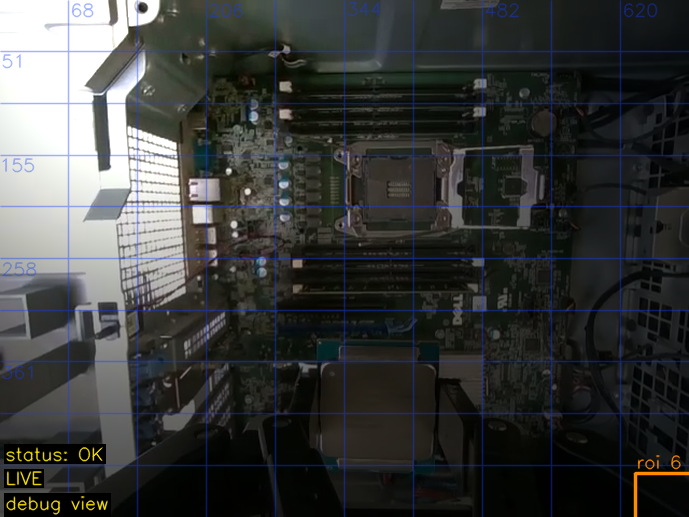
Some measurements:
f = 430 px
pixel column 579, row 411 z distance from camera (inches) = 14.7
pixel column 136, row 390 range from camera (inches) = 9.7
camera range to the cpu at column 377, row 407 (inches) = 6.3
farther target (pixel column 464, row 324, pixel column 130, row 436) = pixel column 464, row 324
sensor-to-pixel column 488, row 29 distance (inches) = 10.3
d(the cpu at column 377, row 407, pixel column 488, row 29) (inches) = 9.3
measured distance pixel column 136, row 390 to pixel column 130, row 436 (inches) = 1.3
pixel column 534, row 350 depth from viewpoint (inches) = 14.3
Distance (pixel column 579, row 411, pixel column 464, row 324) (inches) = 5.2
